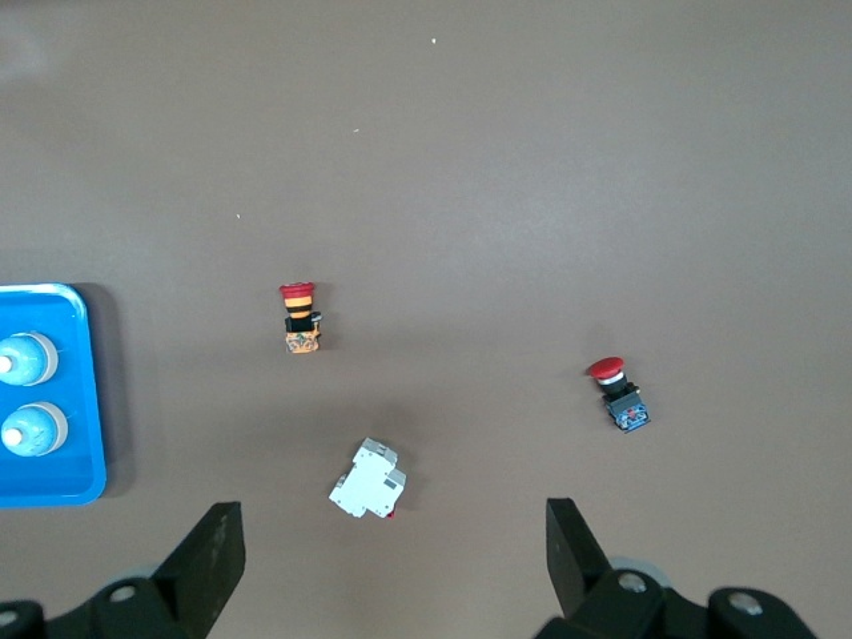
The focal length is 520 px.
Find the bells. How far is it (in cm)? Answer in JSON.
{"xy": [24, 357], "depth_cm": 58.8}
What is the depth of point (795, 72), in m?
0.542
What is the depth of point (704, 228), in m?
0.564
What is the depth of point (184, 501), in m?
0.633
